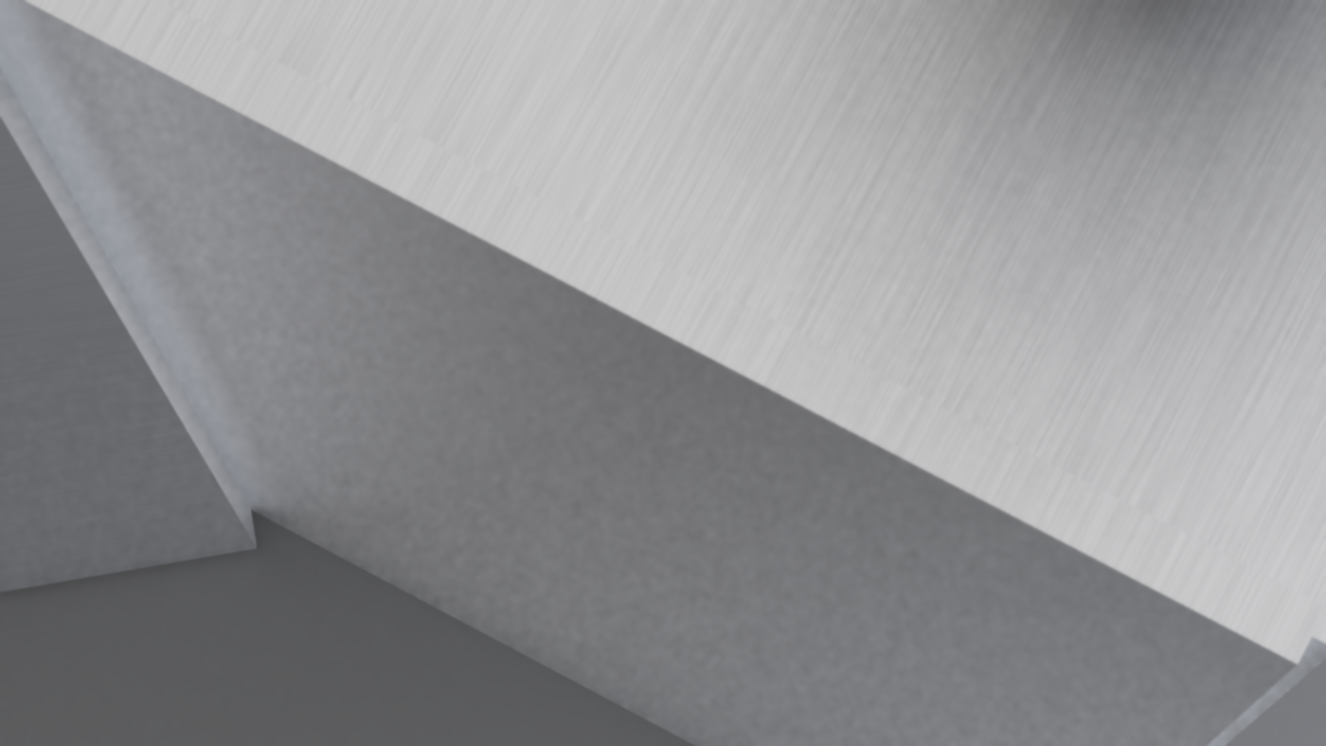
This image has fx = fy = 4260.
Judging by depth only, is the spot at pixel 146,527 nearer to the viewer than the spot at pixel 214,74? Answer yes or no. no
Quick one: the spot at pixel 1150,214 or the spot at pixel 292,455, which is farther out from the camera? the spot at pixel 292,455
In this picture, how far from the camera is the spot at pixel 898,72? approximately 55.2 centimetres
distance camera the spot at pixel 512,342 approximately 60.5 centimetres
